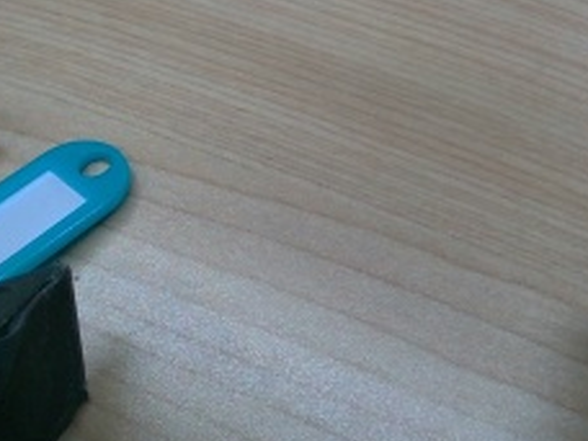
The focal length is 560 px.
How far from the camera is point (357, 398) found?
0.307ft

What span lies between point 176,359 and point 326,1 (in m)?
0.094

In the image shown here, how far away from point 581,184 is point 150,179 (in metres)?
0.088

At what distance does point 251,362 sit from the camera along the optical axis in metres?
0.097

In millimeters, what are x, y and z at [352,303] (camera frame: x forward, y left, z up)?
(102, -11, -15)

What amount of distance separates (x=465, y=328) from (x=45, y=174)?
86 mm

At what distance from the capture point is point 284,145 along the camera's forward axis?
12.0 cm

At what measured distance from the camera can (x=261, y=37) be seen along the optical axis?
0.444 feet

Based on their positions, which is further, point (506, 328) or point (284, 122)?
point (284, 122)

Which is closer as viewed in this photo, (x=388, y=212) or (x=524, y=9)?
(x=388, y=212)

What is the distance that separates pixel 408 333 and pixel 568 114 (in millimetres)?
63

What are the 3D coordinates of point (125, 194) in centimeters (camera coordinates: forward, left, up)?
(11.1, 3.3, 0.5)

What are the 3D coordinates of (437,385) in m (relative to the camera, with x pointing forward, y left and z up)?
(0.094, -0.025, -0.028)

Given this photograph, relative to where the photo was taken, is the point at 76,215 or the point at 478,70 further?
the point at 478,70

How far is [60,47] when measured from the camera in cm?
13.5

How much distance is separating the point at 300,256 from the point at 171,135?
4.0cm

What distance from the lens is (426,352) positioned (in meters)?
0.097

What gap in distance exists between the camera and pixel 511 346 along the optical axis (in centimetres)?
9.8

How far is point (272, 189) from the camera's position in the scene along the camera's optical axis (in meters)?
0.114

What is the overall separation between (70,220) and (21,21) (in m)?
0.064

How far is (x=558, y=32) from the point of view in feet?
0.443
